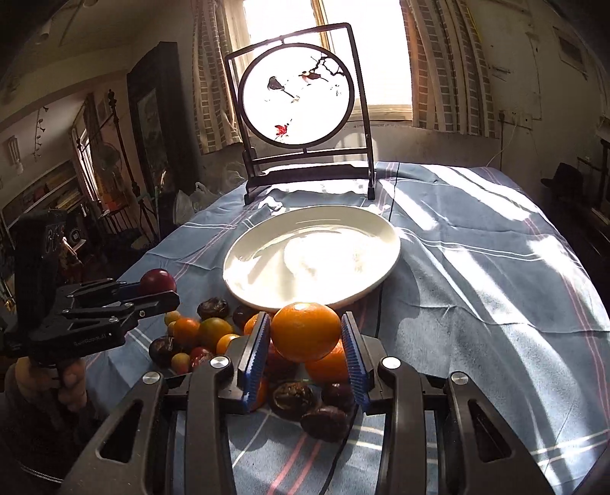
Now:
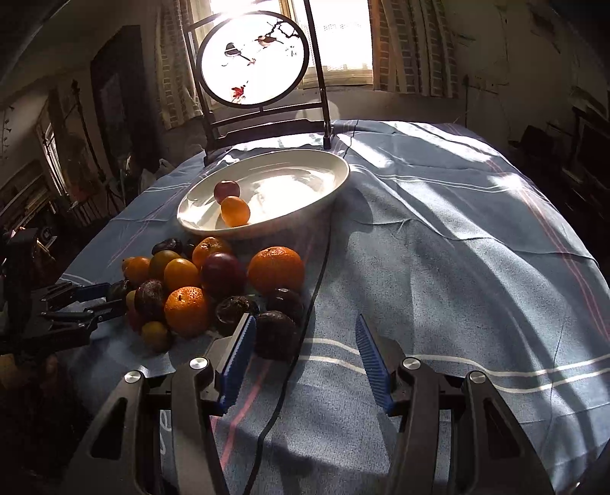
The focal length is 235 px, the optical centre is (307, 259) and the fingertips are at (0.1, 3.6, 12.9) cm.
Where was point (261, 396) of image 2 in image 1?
[313, 471]
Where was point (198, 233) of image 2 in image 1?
[249, 305]
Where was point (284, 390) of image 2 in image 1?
[333, 468]
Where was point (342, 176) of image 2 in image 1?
[393, 251]
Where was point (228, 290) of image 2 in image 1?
[282, 373]
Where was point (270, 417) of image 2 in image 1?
[320, 489]
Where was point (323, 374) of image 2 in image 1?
[368, 458]
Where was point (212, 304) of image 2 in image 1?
[270, 389]
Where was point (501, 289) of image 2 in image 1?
[525, 376]
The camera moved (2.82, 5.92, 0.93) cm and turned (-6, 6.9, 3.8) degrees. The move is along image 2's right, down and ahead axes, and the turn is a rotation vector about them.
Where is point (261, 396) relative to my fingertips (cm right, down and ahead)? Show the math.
In image 1: (313, 471)
Lens distortion: too large to triangulate
Depth ≈ 12.8 cm
Right of the camera ≈ -2.9 cm
Down from the camera ≈ 8.7 cm
From the fingertips = (right, down, depth) − fingertips = (-2.9, 8.7, 12.8) − (0.1, 3.6, 12.9) = (-3.0, 5.1, -0.1) cm
Is that point where the fingertips would close? no
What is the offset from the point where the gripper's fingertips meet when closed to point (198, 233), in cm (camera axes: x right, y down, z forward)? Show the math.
In image 1: (249, 305)
Lens distortion: too large to triangulate
Depth ≈ 24.1 cm
Right of the camera ≈ -12.0 cm
Down from the camera ≈ -2.9 cm
From the fingertips = (right, down, depth) − fingertips = (-12.0, -2.9, 24.1) − (0.1, 3.6, 12.9) = (-12.1, -6.5, 11.2) cm
Is that point where the fingertips would close? no
